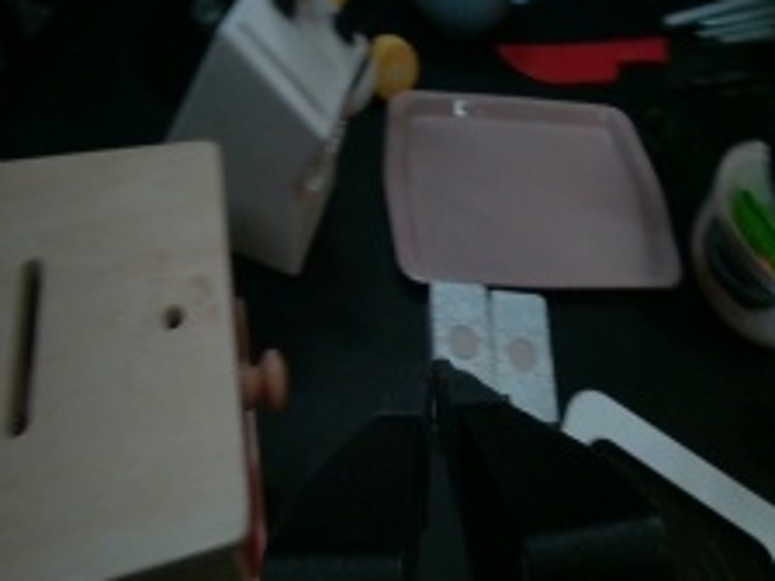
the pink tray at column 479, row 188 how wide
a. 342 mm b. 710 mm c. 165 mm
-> c
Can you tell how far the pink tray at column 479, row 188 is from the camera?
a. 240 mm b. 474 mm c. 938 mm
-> b
